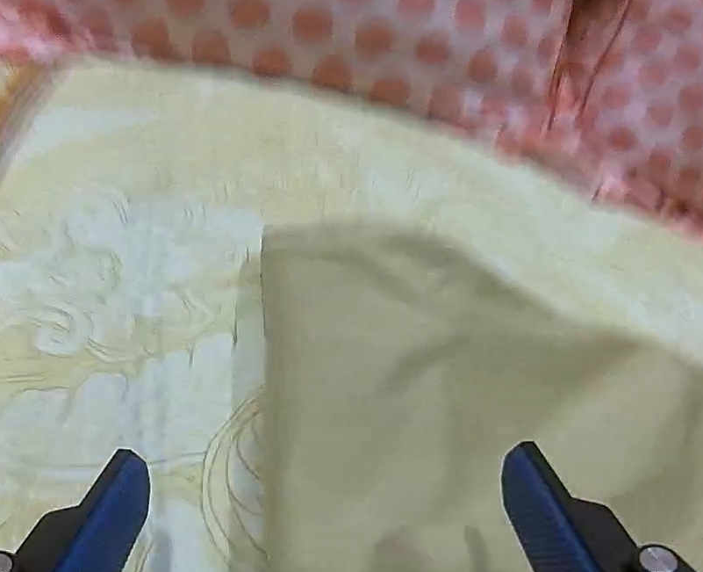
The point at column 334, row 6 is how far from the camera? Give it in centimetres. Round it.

32

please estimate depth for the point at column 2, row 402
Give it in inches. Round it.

6

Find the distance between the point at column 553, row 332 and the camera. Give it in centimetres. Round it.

24

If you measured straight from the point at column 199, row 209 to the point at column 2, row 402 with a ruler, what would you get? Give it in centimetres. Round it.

13

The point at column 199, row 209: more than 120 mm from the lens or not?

Yes.

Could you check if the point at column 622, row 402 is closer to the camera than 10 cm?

No.

